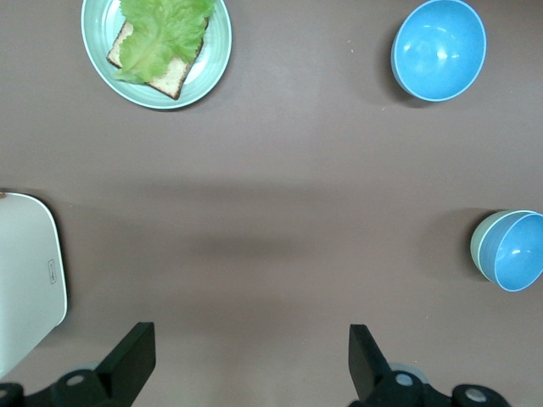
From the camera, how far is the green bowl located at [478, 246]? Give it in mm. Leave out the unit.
546

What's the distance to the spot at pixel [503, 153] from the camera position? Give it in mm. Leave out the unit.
557

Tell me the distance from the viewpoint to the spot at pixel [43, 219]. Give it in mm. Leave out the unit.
491

